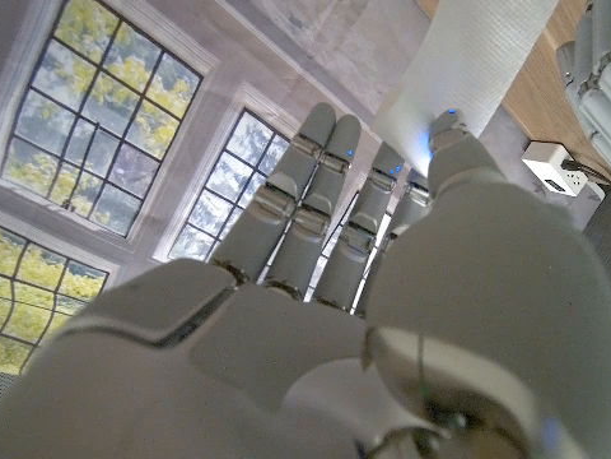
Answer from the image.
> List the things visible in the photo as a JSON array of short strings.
["grey robotic hand", "part of a second robotic hand", "white textured sheet", "windows with dark grid bars", "yellow and green foliage outside", "white power outlet block", "dark cable", "wooden surface"]
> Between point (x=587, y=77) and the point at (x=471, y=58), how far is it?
Roughly 6.3 centimetres
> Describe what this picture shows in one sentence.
A grey robotic hand fills the foreground near a white textured sheet, with gridded windows, a wooden surface, a white outlet block and part of another robotic hand around it.
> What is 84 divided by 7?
84 divided by 7 is 12.
